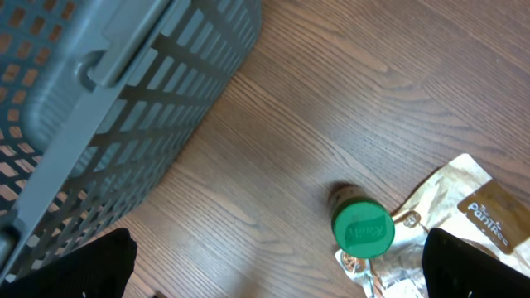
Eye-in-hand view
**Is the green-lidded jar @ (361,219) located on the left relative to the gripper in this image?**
No.

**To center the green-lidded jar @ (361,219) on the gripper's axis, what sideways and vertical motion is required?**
Right: 10.7 centimetres / down: 13.0 centimetres.

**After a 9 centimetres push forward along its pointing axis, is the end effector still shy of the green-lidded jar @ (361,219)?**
Yes.

